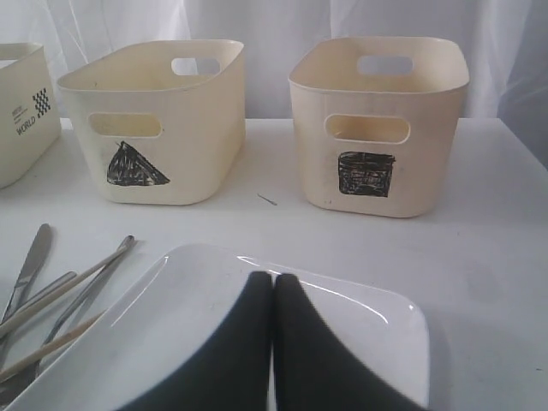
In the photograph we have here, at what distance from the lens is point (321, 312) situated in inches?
12.91

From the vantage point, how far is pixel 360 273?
36.7cm

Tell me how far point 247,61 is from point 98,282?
1.412 feet

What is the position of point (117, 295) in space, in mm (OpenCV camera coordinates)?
(-132, 88, 360)

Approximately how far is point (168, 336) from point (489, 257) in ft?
0.919

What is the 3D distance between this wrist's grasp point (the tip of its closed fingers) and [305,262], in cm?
26.6

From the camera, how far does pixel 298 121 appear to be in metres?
0.405

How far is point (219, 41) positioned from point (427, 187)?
33.8 centimetres

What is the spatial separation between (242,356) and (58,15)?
0.769 metres

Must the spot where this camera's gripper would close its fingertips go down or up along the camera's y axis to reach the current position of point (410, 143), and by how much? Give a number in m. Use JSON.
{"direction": "up", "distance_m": 0.074}

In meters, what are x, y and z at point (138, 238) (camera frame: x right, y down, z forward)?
(-0.137, 0.047, 0.430)

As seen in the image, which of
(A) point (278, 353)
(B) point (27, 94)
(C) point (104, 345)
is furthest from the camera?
(B) point (27, 94)

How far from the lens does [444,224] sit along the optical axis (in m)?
0.420

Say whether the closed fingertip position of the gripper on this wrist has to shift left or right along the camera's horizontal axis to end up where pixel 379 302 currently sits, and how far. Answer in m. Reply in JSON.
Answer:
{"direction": "right", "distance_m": 0.084}

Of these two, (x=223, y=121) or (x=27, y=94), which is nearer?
(x=223, y=121)

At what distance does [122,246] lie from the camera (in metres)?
0.413

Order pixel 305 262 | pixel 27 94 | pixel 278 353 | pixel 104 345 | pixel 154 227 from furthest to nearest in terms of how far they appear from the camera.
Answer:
1. pixel 27 94
2. pixel 154 227
3. pixel 305 262
4. pixel 104 345
5. pixel 278 353

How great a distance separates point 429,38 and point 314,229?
276 millimetres

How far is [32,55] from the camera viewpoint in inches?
22.16

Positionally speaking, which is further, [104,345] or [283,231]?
[283,231]

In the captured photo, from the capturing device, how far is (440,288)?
1.137 feet

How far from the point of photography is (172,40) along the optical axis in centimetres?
58.7

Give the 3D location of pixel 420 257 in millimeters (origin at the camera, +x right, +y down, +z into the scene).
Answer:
(132, 59, 380)

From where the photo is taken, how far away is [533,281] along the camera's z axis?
1.140 ft

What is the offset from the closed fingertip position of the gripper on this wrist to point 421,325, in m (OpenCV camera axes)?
(0.109, 0.066, 0.190)

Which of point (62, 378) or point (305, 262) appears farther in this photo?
point (305, 262)

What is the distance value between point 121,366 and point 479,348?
249mm
